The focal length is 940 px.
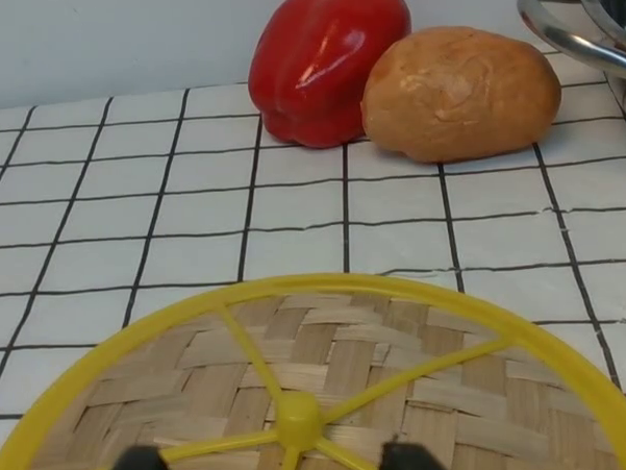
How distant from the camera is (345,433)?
0.30m

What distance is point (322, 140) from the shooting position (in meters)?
0.47

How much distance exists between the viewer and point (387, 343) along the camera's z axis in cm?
34.1

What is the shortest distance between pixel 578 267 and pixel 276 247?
0.414 ft

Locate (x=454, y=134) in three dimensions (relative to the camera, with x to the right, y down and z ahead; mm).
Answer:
(64, -45, 434)

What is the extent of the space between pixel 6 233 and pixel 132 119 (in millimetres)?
114

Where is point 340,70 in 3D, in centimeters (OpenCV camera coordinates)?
(1.3, -7.9, 45.6)

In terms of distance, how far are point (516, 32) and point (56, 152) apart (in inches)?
10.48

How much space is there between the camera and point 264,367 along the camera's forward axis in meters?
0.33

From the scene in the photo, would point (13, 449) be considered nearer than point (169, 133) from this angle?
Yes

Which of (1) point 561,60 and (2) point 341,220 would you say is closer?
(2) point 341,220

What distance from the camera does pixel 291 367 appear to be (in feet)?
1.09

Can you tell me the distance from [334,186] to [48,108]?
0.648 feet

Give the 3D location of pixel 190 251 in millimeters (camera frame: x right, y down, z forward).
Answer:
(-55, 7, 419)

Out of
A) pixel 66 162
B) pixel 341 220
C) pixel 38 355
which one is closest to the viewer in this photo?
pixel 38 355

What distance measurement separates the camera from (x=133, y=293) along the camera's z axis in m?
0.40

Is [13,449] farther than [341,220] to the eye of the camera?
No

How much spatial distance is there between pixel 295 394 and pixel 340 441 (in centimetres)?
2.4

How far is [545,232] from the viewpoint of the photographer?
0.41 metres

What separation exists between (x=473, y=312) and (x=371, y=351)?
0.143 ft

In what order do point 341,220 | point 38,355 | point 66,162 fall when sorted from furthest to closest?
point 66,162 → point 341,220 → point 38,355

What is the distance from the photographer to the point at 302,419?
0.992 ft

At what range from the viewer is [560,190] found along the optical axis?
1.413ft
